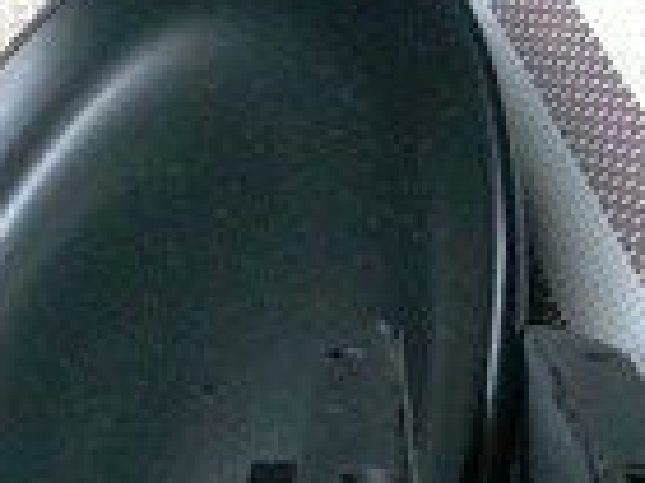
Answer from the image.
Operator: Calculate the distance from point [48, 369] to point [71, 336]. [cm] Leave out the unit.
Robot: 0.9
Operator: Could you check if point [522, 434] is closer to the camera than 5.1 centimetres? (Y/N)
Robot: N
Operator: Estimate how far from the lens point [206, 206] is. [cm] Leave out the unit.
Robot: 20.5
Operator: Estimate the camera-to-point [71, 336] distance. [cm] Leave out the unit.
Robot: 22.3
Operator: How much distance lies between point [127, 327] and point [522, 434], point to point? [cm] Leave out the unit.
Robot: 13.1
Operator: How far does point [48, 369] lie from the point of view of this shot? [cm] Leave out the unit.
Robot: 22.4
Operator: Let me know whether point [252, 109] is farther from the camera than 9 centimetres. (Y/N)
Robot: Y
